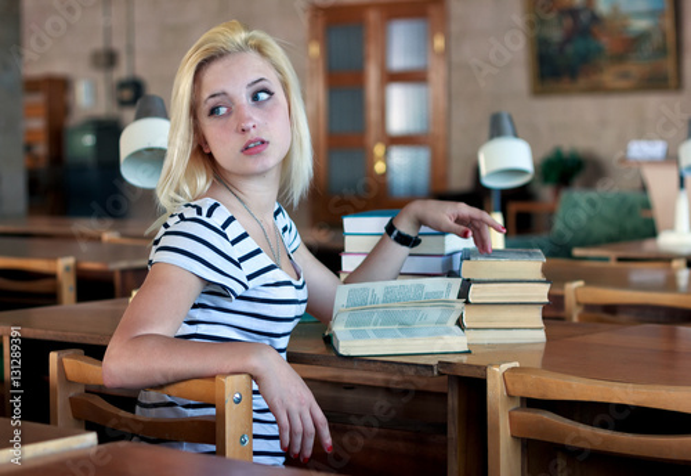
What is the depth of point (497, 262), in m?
1.796
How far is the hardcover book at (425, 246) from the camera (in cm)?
206.8
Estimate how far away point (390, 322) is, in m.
1.701
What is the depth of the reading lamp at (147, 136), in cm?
239.8
